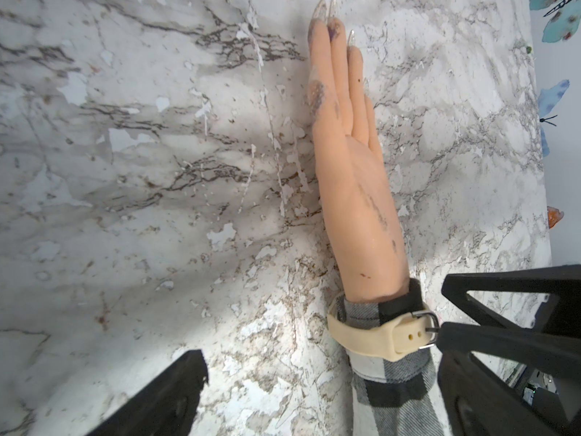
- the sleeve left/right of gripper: right
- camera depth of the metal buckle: 14.7 cm
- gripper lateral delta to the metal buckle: right by 6.0 cm
